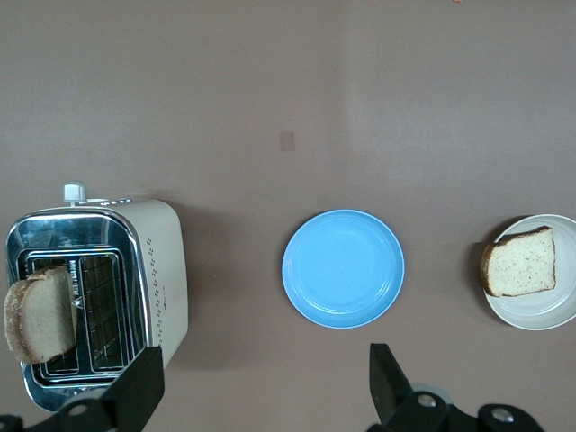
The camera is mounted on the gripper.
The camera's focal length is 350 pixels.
Question: what's the side-to-side gap from the fingers to the blue plate at <343, 265>
Reply in plain English.
Answer: Just about 3.8 in right.

Question: Is the toaster at <119, 247> on the left or right of the gripper as seen in the photo? Reply in plain English.
Answer: Left for the toaster at <119, 247>.

Question: How far should the fingers shift up or down, in the wrist frame, to be in line with the toaster at <119, 247>? Reply in plain English.
Answer: Jog 0.5 in up.

Question: How much further along its pointing direction must the tool tip go to reach the level of the toaster at <119, 247>? Reply in plain English.
Answer: It's 8.9 in.

Question: how far forward must the claw go to be level with the blue plate at <343, 265>
Reply in plain English.
Answer: The blue plate at <343, 265>: 16.2 in.

